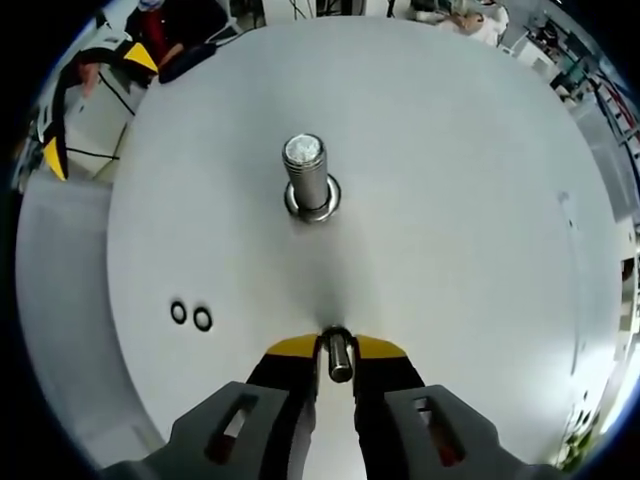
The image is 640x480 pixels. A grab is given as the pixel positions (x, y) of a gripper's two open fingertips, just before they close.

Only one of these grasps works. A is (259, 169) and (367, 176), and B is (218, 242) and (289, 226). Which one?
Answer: A

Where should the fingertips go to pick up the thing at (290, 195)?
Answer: [[272, 190], [346, 176]]

